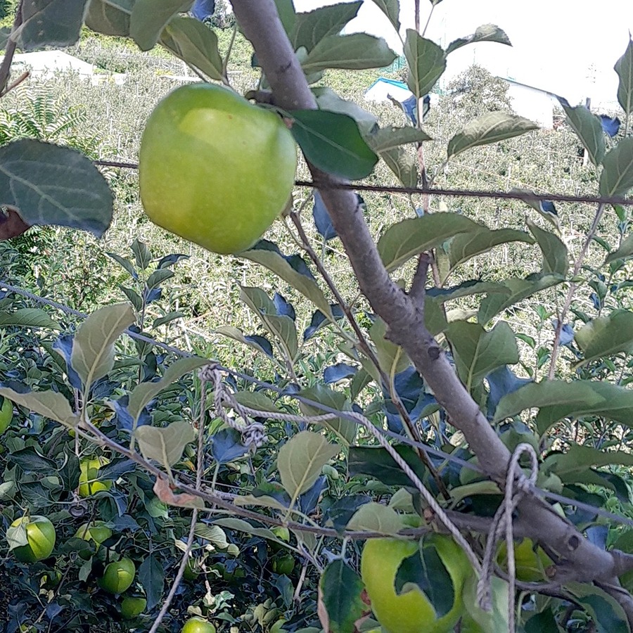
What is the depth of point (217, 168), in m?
0.356
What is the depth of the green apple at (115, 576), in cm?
111.8
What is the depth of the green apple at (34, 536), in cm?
103.5
